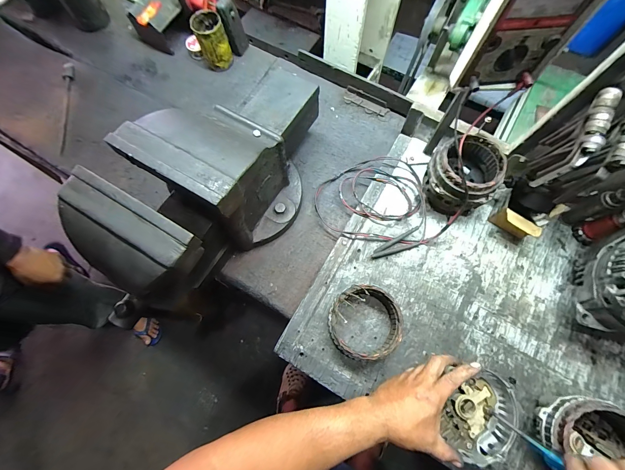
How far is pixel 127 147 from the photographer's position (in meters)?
0.393

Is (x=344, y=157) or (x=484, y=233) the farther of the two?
(x=344, y=157)

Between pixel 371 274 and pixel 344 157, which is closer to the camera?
pixel 371 274

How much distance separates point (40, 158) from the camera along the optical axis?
0.690 metres

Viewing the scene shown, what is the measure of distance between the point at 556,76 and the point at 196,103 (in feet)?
3.584

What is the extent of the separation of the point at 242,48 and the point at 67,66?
1.544 feet

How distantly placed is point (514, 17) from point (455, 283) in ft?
1.422

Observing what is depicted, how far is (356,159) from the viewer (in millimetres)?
725

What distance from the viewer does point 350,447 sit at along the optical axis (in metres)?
0.389

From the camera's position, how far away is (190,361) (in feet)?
4.115

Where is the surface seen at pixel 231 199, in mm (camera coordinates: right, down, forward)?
(-112, -50, 396)

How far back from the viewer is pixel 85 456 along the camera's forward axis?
115.1cm

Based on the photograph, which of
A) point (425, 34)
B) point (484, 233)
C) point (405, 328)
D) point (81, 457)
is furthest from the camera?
point (81, 457)

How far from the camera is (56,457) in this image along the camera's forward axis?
1153 millimetres

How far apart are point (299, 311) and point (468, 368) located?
0.299m

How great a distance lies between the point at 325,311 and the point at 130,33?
96.1cm

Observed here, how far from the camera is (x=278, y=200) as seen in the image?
2.071ft

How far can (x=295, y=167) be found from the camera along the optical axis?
0.674 m

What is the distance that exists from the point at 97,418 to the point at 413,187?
1.561m

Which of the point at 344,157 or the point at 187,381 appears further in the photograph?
the point at 187,381

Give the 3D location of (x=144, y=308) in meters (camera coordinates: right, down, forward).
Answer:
(-0.282, 0.123, 0.478)

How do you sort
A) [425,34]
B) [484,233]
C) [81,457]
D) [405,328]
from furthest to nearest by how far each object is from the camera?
[81,457]
[425,34]
[484,233]
[405,328]

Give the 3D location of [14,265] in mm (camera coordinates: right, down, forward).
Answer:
(-640, 65, 613)
